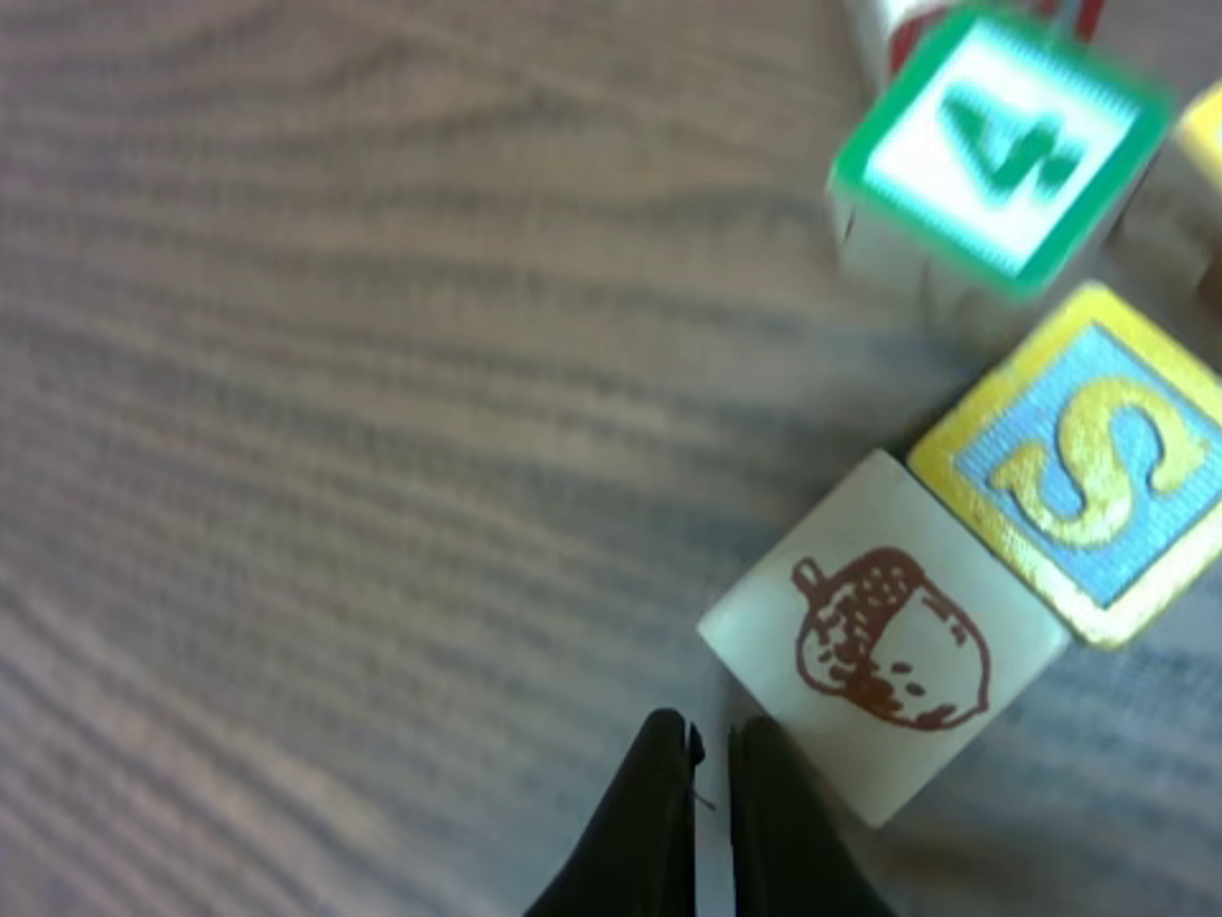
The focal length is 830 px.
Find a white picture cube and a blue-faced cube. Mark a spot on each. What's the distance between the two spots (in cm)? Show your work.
White picture cube: at (879, 632), depth: about 9.4 cm
Blue-faced cube: at (1106, 459), depth: about 8.9 cm
Difference in the image plane: about 3.1 cm
Depth difference = 9.4 - 8.9 = 0.5 cm
Distance = sqrt(difference in the image plane^2 + depth difference^2) = sqrt(3.1^2 + 0.5^2) = 3.1 cm
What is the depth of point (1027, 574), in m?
0.089
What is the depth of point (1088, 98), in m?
0.097
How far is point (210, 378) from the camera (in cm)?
15.1
